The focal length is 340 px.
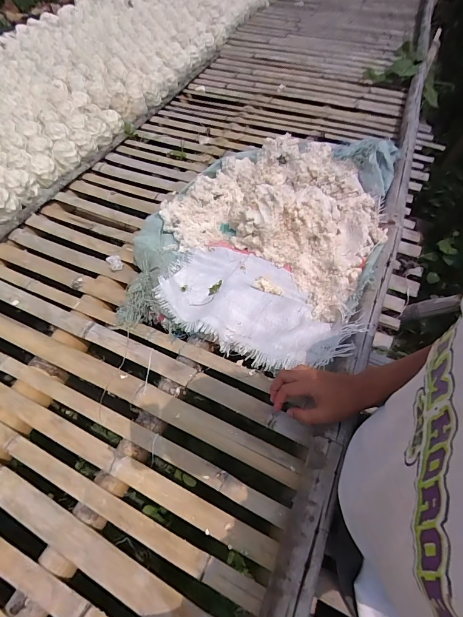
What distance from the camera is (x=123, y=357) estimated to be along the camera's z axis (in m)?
0.703

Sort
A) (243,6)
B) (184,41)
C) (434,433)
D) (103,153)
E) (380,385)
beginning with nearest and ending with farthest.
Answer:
(434,433), (380,385), (103,153), (184,41), (243,6)

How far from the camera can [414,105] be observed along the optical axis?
121.3cm

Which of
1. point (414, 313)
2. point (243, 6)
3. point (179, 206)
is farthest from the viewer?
point (243, 6)

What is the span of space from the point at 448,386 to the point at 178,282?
624 mm

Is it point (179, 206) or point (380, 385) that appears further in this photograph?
point (179, 206)

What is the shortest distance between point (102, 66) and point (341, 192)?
128.2 centimetres

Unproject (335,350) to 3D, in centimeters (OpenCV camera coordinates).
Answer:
(18.7, 7.6, 61.6)

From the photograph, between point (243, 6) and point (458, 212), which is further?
point (243, 6)

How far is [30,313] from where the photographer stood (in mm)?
777

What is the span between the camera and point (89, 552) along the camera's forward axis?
508 mm

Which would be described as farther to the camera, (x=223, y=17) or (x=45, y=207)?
(x=223, y=17)

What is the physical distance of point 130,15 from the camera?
192.5 cm

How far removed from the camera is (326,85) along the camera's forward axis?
149.8cm

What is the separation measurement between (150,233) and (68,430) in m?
0.499

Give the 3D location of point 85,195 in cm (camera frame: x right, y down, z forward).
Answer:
(-45.8, -35.3, 106.5)

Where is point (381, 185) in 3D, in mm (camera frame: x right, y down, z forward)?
(403, -331, 916)

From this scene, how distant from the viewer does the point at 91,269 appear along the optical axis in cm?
87.7

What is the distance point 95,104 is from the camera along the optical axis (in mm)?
1252

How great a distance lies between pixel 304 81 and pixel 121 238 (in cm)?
120.7

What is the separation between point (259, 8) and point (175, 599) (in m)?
2.942

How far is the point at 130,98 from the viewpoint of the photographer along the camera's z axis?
128.8 cm

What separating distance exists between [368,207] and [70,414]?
0.783m
